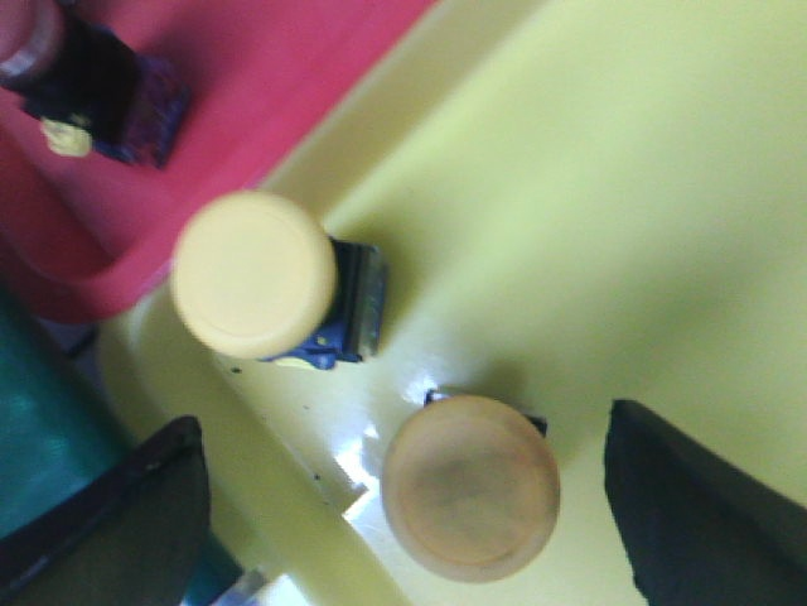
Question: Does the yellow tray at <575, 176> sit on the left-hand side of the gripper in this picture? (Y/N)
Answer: N

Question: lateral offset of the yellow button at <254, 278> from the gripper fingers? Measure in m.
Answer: left 0.036 metres

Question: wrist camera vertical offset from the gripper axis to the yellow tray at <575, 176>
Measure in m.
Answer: up 0.033 metres

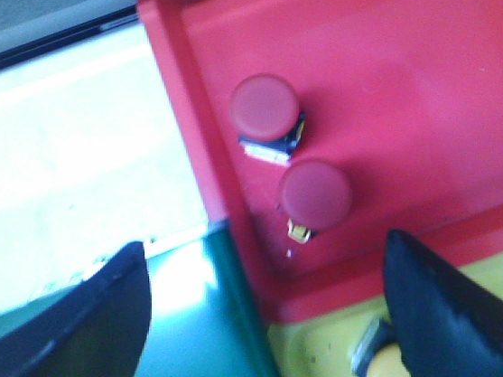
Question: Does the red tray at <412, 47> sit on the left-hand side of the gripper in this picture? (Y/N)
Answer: N

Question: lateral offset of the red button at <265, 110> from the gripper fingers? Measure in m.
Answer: left 0.002 metres

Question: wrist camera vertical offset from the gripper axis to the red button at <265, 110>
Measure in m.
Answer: up 0.007 metres

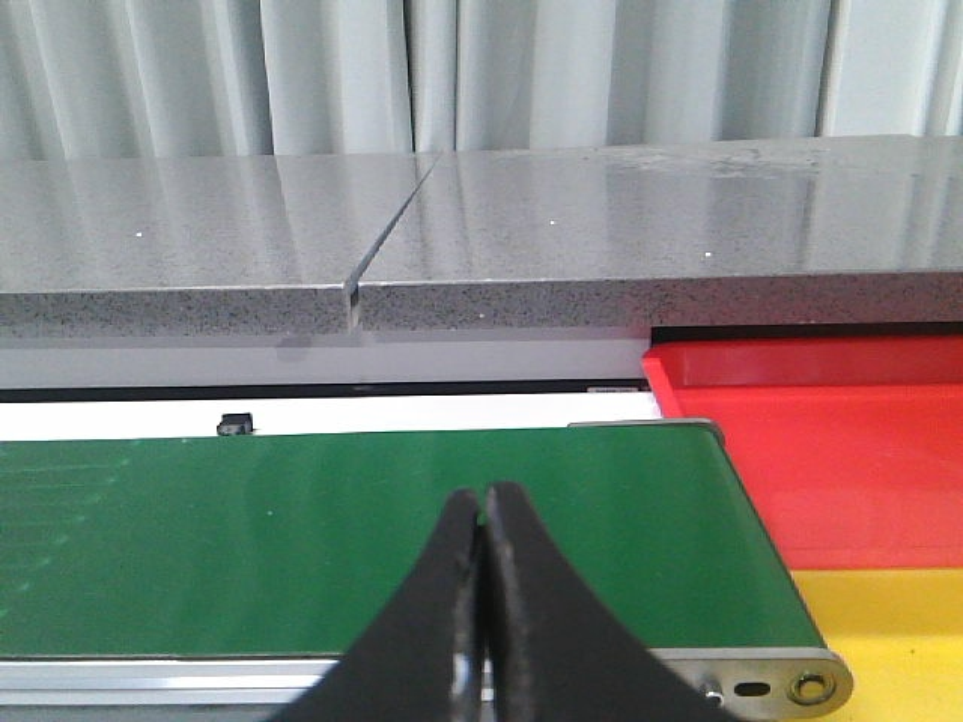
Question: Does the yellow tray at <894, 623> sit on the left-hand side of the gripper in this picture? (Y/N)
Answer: N

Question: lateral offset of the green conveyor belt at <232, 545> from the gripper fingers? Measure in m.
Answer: left 0.107 metres

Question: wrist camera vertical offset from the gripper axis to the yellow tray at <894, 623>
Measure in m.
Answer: down 0.166 metres

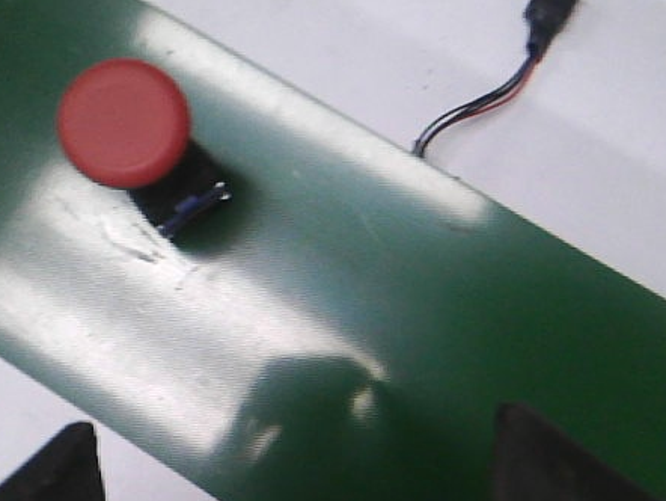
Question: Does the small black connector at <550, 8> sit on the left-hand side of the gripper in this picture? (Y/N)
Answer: N

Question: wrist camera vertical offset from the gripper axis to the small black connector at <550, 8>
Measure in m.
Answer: up 0.063 metres

